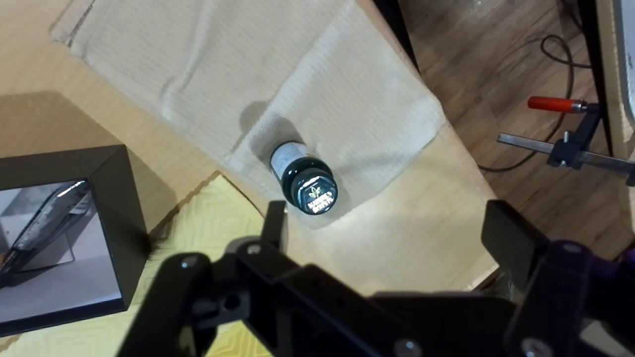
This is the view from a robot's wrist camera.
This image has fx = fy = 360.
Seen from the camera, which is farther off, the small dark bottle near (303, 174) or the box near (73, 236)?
It's the box.

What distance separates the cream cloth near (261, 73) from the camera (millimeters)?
That's 370 millimeters.

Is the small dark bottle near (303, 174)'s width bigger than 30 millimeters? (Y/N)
Y

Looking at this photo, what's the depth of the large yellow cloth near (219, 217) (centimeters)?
About 40.3 centimeters from the camera.

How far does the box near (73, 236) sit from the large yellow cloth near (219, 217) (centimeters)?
roughly 14.9 centimeters

